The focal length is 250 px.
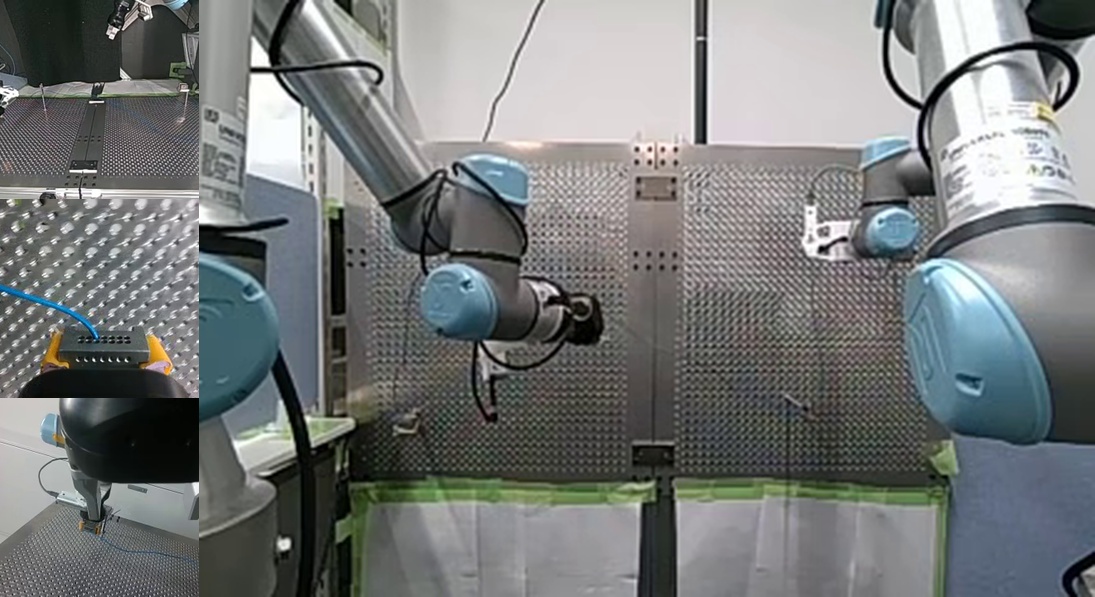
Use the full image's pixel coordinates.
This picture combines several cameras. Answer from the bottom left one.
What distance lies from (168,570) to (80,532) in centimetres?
33.7

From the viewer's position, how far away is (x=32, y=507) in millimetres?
1788

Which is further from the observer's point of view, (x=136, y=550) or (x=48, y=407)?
(x=48, y=407)

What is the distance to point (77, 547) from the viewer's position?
2.751 feet

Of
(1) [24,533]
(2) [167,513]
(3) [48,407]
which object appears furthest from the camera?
(3) [48,407]

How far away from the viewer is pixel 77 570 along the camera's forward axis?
2.428ft

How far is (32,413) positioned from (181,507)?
1.20 m

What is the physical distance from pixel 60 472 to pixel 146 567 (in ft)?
3.24

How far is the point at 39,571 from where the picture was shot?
2.320 ft

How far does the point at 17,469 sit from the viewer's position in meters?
1.71

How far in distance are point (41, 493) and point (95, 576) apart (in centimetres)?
109.8

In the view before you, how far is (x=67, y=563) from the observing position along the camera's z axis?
0.76m

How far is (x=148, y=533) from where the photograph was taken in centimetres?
100.1

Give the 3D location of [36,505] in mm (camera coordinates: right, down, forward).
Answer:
(-424, 55, 1771)

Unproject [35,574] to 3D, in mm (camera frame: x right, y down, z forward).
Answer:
(-171, 208, 698)

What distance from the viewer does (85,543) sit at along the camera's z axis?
86.5 centimetres

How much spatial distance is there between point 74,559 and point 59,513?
28.2cm

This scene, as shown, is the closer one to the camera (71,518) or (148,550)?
(148,550)

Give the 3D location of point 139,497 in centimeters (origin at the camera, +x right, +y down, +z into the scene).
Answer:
(24.4, 0.2, 151.2)

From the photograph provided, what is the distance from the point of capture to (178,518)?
1477mm

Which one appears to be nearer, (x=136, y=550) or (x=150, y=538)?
(x=136, y=550)

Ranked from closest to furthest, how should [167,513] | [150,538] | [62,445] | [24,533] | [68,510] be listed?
[62,445] < [24,533] < [150,538] < [68,510] < [167,513]

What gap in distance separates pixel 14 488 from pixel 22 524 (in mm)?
269
